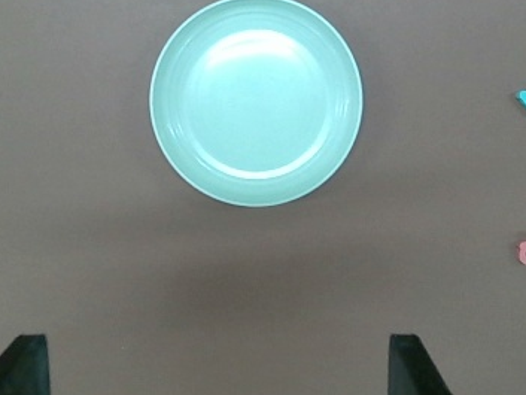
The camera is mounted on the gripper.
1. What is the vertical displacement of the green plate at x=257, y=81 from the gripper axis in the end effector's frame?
up 7.3 centimeters
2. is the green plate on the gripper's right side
yes
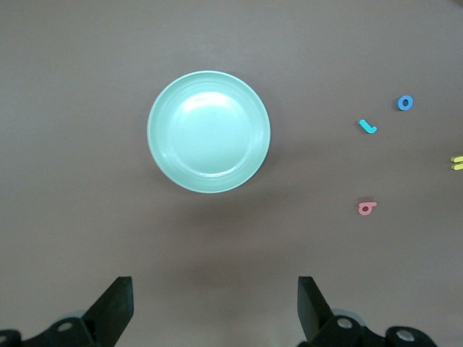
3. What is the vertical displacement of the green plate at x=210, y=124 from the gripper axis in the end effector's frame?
up 12.2 centimeters
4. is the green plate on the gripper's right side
no
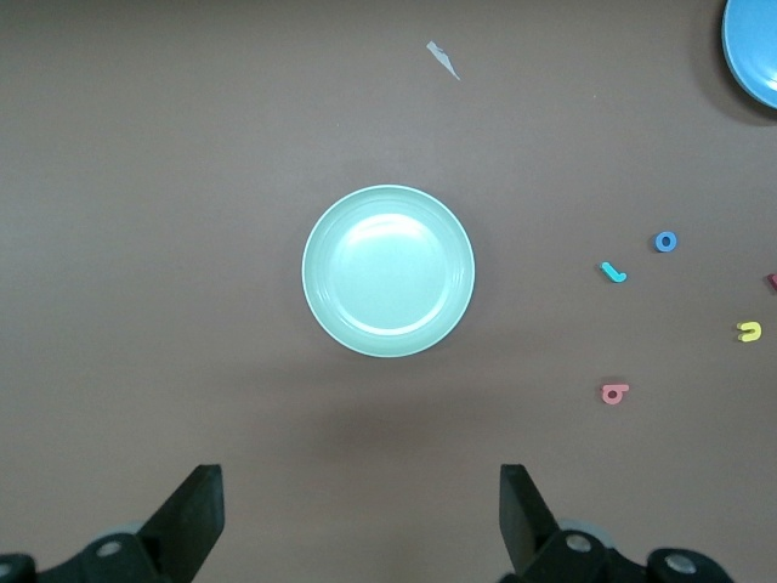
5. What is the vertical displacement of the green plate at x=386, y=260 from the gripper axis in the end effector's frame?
up 7.0 centimeters
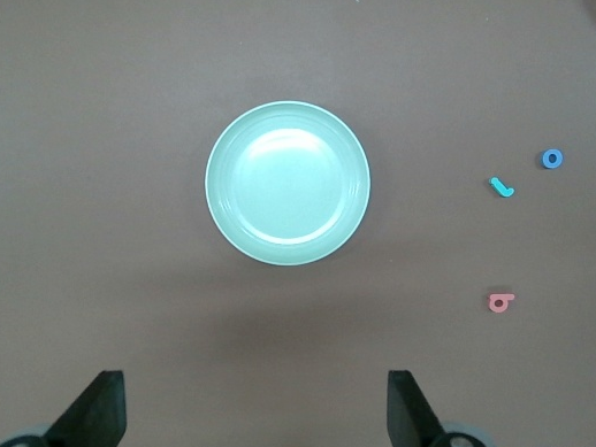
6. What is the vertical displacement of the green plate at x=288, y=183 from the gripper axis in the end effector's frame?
up 6.3 centimeters
